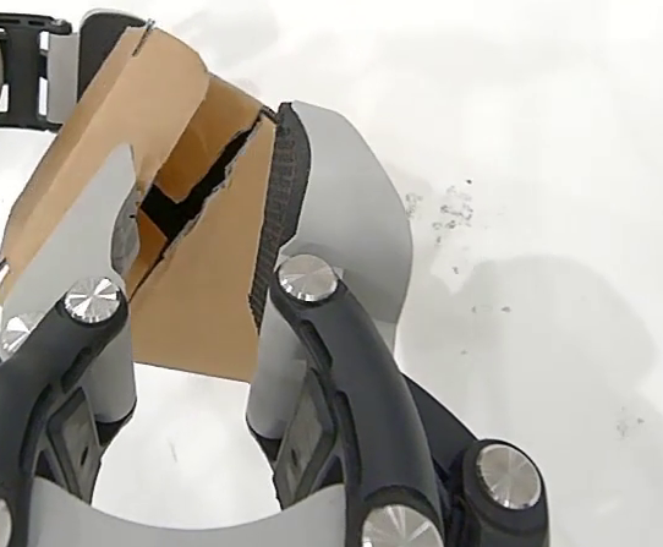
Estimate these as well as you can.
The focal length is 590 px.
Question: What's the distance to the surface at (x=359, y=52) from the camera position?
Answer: approx. 23.4 cm

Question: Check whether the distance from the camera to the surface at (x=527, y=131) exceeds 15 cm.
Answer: yes

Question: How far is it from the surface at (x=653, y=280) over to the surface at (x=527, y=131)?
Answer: approx. 5.7 cm

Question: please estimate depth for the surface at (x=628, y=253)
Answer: approx. 17.7 cm

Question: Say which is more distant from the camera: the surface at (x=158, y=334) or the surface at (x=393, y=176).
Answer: the surface at (x=393, y=176)

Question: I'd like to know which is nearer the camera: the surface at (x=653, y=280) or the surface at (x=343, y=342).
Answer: the surface at (x=343, y=342)

